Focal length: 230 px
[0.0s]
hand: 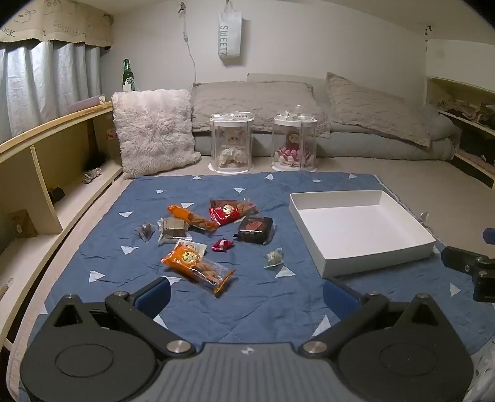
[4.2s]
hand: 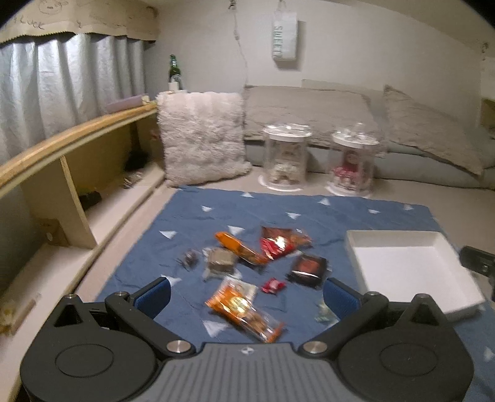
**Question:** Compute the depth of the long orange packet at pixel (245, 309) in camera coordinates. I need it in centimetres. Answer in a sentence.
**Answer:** It's 37.4 centimeters away.

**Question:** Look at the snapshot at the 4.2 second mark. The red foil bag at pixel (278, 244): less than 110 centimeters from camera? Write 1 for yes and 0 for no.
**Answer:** 1

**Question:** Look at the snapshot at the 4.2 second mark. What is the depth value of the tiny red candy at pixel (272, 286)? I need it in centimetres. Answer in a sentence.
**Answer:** The depth is 44.8 centimeters.

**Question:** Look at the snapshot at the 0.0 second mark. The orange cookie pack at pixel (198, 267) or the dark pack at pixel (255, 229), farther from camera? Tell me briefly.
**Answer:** the dark pack

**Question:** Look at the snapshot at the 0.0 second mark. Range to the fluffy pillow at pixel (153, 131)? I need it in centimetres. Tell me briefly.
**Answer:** Somewhere near 77.8 centimeters.

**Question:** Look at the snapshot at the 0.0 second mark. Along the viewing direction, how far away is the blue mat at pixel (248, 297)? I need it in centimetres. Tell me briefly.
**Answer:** Roughly 38.2 centimeters from the viewpoint.

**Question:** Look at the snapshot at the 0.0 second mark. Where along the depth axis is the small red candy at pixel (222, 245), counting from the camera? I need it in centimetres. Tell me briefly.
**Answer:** Estimated at 49.1 centimeters.

